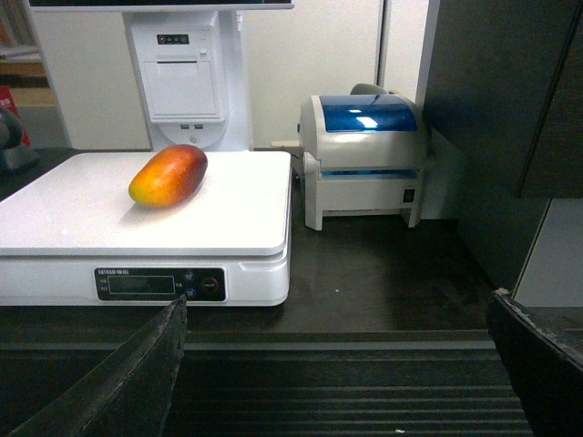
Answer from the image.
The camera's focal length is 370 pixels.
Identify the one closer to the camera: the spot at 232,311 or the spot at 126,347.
the spot at 126,347
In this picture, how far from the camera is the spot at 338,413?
roughly 43.6 centimeters
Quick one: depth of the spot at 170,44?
roughly 55.3 centimeters
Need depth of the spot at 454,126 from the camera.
roughly 41.0 centimeters
